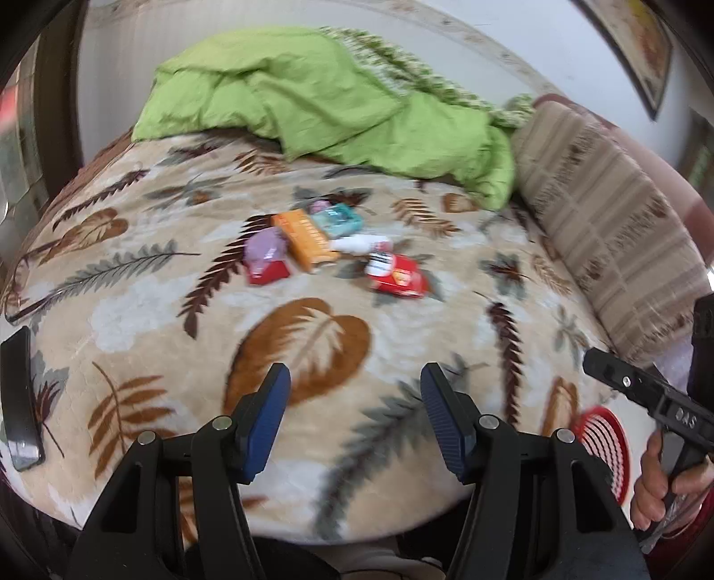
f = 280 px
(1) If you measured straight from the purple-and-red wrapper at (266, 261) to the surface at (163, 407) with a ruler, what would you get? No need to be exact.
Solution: roughly 19 centimetres
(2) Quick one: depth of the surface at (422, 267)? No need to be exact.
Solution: roughly 41 centimetres
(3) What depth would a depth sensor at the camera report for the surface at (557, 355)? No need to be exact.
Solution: roughly 36 centimetres
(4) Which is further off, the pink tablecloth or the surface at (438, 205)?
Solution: not in the image
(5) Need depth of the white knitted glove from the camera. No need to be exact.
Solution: no white knitted glove visible
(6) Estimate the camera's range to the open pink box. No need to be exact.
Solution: can't see any open pink box
